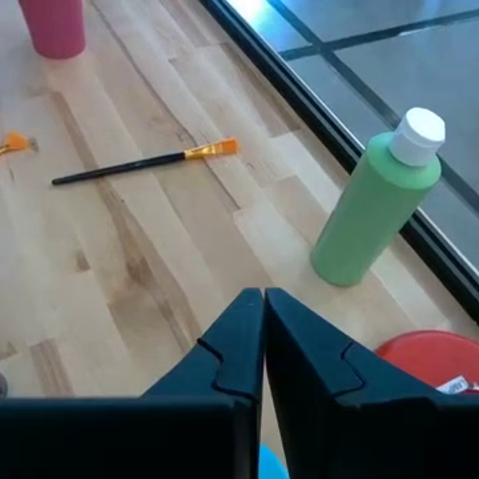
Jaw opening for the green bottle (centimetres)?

I'd put it at 4.6 centimetres.

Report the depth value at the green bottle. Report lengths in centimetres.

Estimated at 26.7 centimetres.

